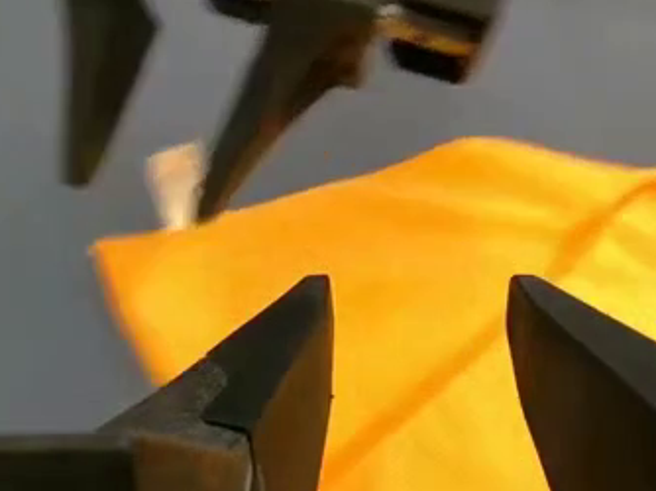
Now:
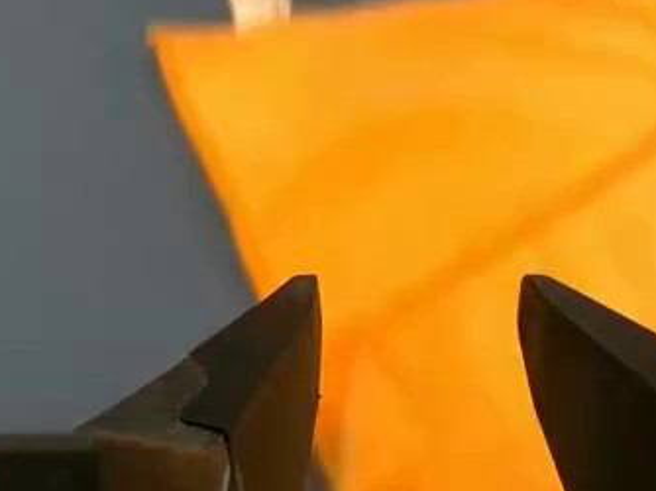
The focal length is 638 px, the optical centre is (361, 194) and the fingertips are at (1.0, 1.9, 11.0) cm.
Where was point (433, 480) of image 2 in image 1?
out of view
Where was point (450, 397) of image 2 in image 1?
out of view
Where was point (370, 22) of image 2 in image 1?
[288, 205]
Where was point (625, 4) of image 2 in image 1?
[498, 171]
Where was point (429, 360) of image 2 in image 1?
out of view
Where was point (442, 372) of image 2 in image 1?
out of view
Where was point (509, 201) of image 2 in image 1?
[412, 362]
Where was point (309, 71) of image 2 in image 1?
[234, 254]
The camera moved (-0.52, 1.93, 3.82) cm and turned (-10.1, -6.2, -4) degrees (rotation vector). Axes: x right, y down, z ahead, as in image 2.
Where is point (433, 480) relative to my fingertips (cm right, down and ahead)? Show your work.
In image 1: out of view, so can't triangulate
Estimated depth ~ 14.2 cm
Right of the camera = (x - centre x) * depth / focal length = (433 - 361) * 14.2 / 638 = 1.6 cm
Down from the camera = (y - centre y) * depth / focal length = (480 - 194) * 14.2 / 638 = 6.4 cm
Offset = (right, down, depth) - fingertips = (1.6, 6.4, 14.2) - (1.0, 1.9, 11.0) = (0.6, 4.5, 3.2) cm
If I closed now, would that point be between the fingertips? no
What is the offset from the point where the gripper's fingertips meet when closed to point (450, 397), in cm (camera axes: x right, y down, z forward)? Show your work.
In image 1: out of view, so can't triangulate
Estimated depth ~ 15.5 cm
Right of the camera = (x - centre x) * depth / focal length = (450 - 361) * 15.5 / 638 = 2.2 cm
Down from the camera = (y - centre y) * depth / focal length = (397 - 194) * 15.5 / 638 = 4.9 cm
Offset = (right, down, depth) - fingertips = (2.2, 4.9, 15.5) - (1.0, 1.9, 11.0) = (1.2, 3.0, 4.5) cm
If I closed now, would that point be between the fingertips? no
